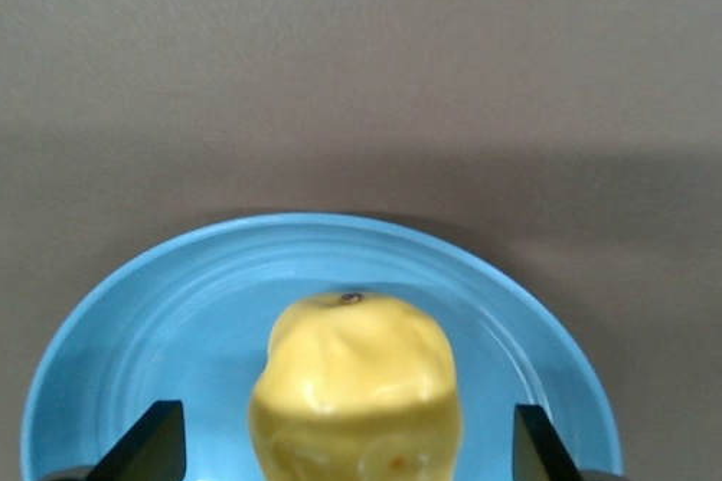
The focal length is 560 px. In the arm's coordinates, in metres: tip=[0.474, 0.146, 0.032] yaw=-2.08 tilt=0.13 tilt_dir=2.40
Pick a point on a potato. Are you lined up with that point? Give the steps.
Potato: at (355, 421)
Going straight down, the gripper lands at: (354, 416)
Offset right in the picture: about 0.001 m
Offset up in the picture: about 0.010 m
Picture right, in the arm's axes = (cos(yaw), sin(yaw)) = (cos(-2.08), sin(-2.08)) = (-0.487, -0.873)
Picture up, in the arm's axes = (-sin(yaw), cos(yaw)) = (0.873, -0.487)
Move = offset right * picture right + offset up * picture up = 0.001 * (-0.487, -0.873) + 0.010 * (0.873, -0.487) = (0.008, -0.006) m
New position = tip + move = (0.474, 0.146) + (0.008, -0.006) = (0.482, 0.140) m
Length of the move = sqrt(0.008^2 + (-0.006)^2) = 0.010 m
Lined up (within 0.02 m)? 0.010 < 0.02, so yes
